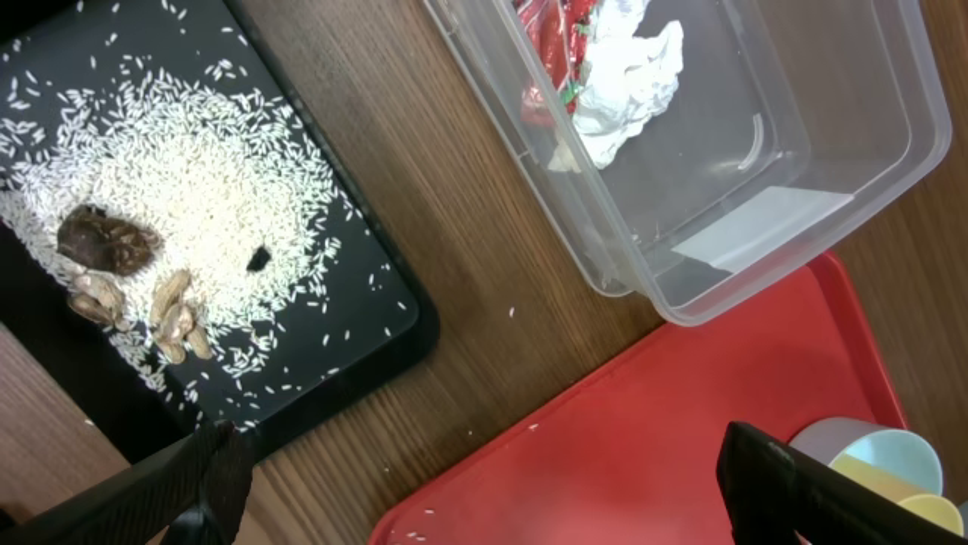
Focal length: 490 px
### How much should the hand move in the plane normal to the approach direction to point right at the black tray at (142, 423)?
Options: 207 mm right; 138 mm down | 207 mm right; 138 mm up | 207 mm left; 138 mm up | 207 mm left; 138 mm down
207 mm left; 138 mm down

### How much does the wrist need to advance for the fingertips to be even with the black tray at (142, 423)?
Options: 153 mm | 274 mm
153 mm

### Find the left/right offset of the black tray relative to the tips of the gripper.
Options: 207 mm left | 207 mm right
207 mm left

